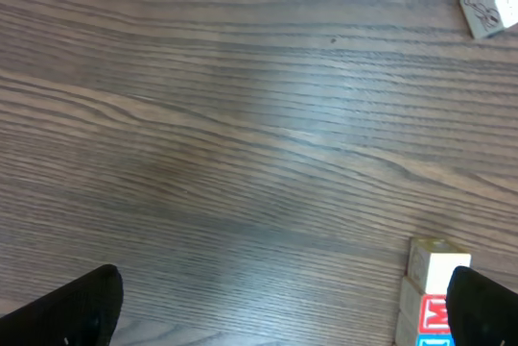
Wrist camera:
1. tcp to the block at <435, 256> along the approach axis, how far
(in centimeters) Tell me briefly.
Approx. 9.5 centimetres.
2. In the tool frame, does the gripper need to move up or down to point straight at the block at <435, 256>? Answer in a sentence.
Move down.
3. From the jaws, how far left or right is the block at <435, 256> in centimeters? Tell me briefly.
Close to 10.7 centimetres to the right.
